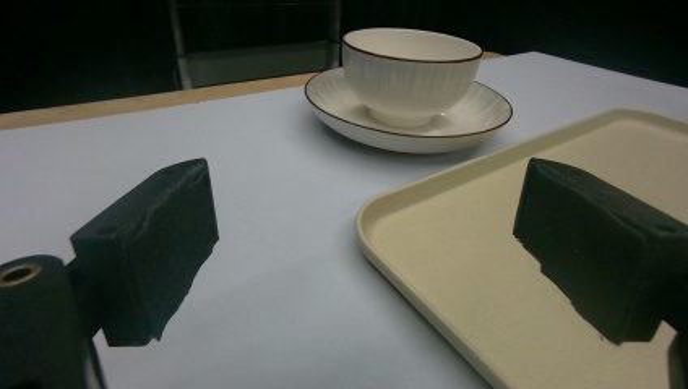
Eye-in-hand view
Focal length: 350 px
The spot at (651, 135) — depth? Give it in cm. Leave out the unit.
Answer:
34.5
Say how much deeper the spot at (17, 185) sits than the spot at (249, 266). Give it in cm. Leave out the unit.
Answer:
4.3
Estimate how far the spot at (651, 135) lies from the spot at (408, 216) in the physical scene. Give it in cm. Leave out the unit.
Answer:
30.4
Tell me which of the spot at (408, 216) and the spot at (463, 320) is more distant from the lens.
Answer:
spot at (408, 216)
